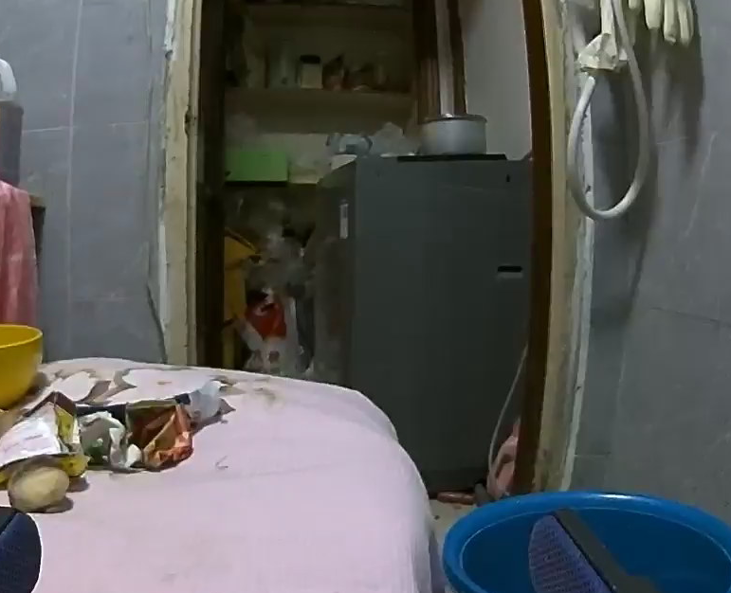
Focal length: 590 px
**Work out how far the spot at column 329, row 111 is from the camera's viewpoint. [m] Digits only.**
2.262

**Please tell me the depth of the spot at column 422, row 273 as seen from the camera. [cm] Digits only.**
137.9

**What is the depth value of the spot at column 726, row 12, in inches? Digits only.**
27.7

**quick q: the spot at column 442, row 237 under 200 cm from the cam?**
yes

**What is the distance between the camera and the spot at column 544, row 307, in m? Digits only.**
1.119

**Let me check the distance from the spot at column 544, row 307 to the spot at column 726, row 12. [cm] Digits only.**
66.1

